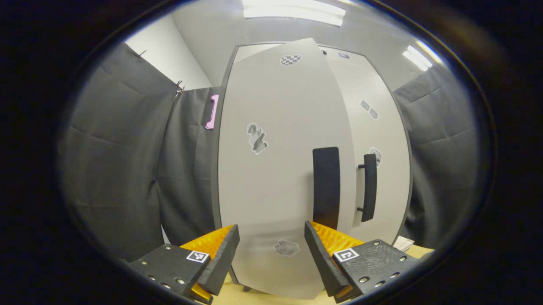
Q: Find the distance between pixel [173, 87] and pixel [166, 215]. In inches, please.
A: 50.2 in
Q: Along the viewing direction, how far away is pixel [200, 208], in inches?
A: 29.3 in
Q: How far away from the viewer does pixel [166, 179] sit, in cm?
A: 73.4 cm
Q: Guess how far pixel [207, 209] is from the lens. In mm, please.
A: 753 mm
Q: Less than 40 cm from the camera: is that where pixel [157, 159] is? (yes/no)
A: no
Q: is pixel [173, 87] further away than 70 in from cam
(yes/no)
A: no
